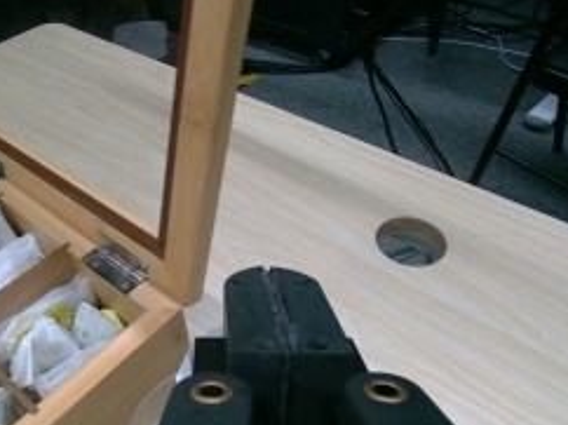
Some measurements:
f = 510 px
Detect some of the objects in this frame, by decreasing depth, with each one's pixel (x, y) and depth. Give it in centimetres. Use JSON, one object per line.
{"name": "white tea bag", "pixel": [90, 327], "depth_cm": 27.4}
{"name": "white tea bag", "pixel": [45, 343], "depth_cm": 24.6}

